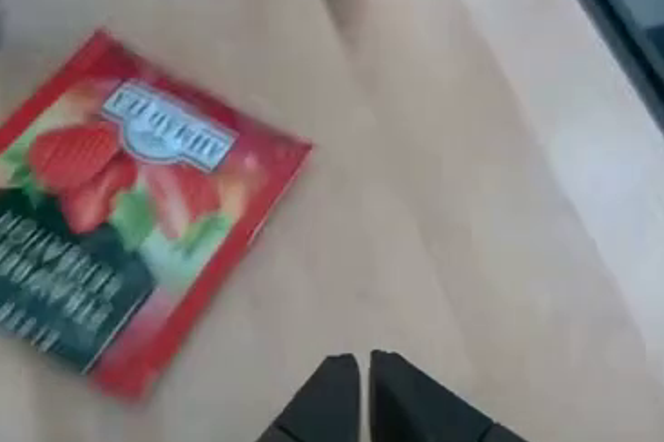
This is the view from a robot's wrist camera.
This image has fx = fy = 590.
Suppose the planner flips the frame vertically. Which side, right or left, holds the logo? Answer: left
If the arm's fingers were set just wide enough for the logo, would they be too narrow for the red strawberry tea sachet at pixel (82, 230)? Answer: yes
A scan reads the image's pixels row by row starting from the top. Which does it reach first, the red strawberry tea sachet at pixel (82, 230) or the logo? Answer: the logo
Which of the red strawberry tea sachet at pixel (82, 230) or the logo would need the larger backdrop to be photographed in full? Answer: the red strawberry tea sachet
